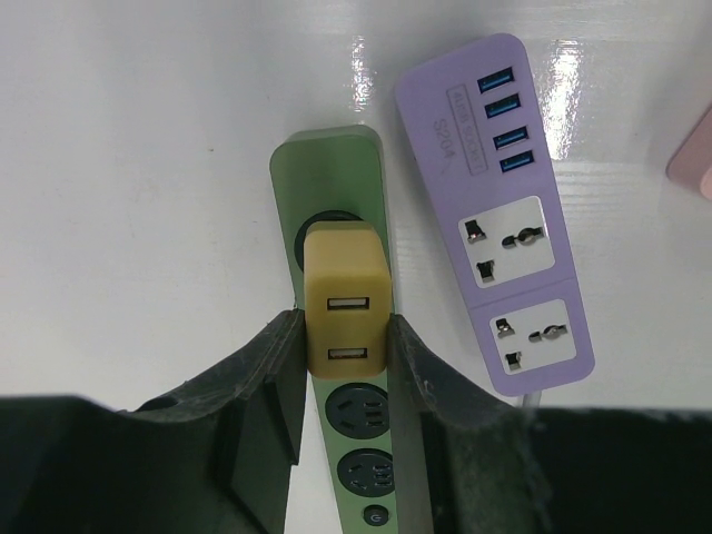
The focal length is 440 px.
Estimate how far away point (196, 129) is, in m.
0.198
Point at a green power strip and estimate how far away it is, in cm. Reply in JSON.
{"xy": [325, 169], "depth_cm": 17.3}
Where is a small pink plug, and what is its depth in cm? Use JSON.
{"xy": [691, 166], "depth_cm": 17.7}
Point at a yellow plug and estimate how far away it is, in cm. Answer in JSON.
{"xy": [347, 277], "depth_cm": 12.4}
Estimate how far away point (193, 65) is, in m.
0.187
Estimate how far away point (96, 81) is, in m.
0.192
